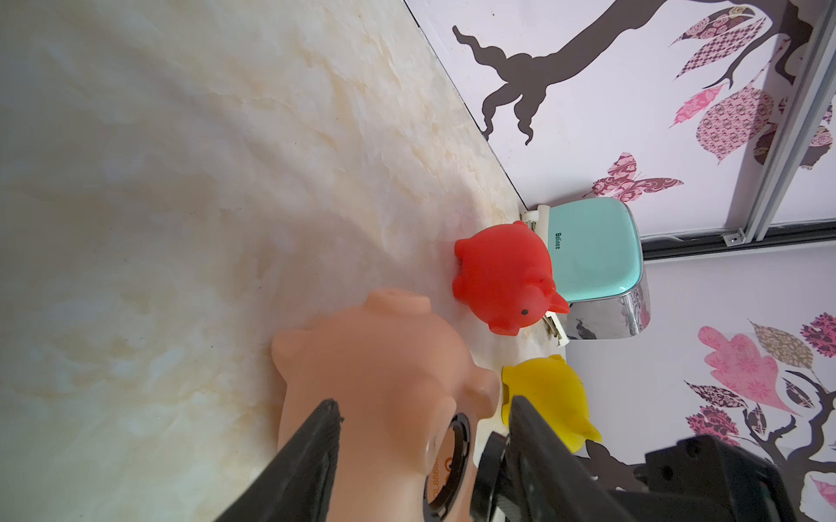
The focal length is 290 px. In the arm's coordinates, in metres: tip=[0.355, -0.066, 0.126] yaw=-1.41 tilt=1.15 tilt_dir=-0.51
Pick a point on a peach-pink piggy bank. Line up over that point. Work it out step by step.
Peach-pink piggy bank: pixel (384, 357)
Spot straight below the gripper: (305, 399)
Error right in the picture ≈ 0.012 m
Error up in the picture ≈ 0.016 m
Picture right, in the arm's axes = (cos(yaw), sin(yaw)) = (cos(-1.41), sin(-1.41)) = (0.160, -0.987)
Picture up, in the arm's axes = (-sin(yaw), cos(yaw)) = (0.987, 0.160)
Move = error right × picture right + error up × picture up = 0.012 × (0.160, -0.987) + 0.016 × (0.987, 0.160) = (0.018, -0.009) m
Goal = tip + move = (0.355, -0.066) + (0.018, -0.009) = (0.373, -0.075) m
Length of the move = √(0.018² + (-0.009)²) = 0.02012 m
Already lined up (within 0.02 m)? 0.02012 ≥ 0.02, so no
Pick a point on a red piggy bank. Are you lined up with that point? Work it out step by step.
Red piggy bank: pixel (503, 283)
Spot straight below the gripper: (305, 399)
Error right in the picture ≈ 0.201 m
Error up in the picture ≈ 0.083 m
Picture right, in the arm's axes = (cos(yaw), sin(yaw)) = (cos(-1.41), sin(-1.41)) = (0.160, -0.987)
Picture up, in the arm's axes = (-sin(yaw), cos(yaw)) = (0.987, 0.160)
Move = error right × picture right + error up × picture up = 0.201 × (0.160, -0.987) + 0.083 × (0.987, 0.160) = (0.114, -0.185) m
Goal = tip + move = (0.355, -0.066) + (0.114, -0.185) = (0.469, -0.251) m
Length of the move = √(0.114² + (-0.185)²) = 0.217 m
Lined up (within 0.02 m)? 0.217 ≥ 0.02, so no
